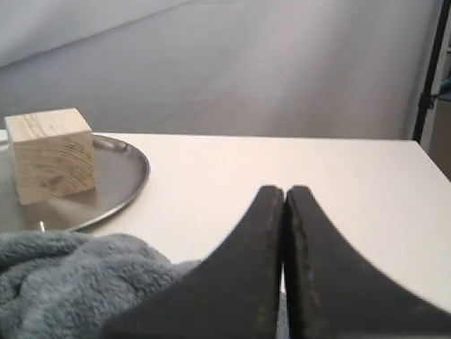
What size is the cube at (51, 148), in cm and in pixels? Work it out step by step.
Physical size ≈ 10.7 cm
Edge pixels: (45, 112), (60, 197)
Apparent size = √((60 − 45)² + (197 − 112)²) = 86 px
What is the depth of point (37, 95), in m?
1.091
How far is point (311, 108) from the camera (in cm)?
113.9
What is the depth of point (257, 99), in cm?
113.1
